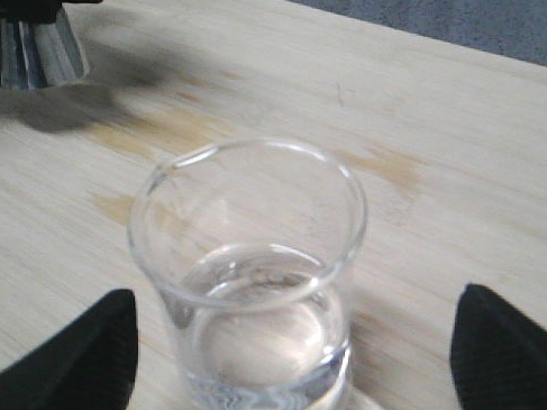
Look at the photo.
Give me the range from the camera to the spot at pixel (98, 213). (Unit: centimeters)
~19.8cm

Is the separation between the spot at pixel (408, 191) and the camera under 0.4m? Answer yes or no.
yes

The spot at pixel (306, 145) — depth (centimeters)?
~22.5cm

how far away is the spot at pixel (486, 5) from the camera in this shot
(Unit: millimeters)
~357mm

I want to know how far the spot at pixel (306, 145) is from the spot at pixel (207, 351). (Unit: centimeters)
~10.1cm

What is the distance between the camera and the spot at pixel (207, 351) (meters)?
~0.154m

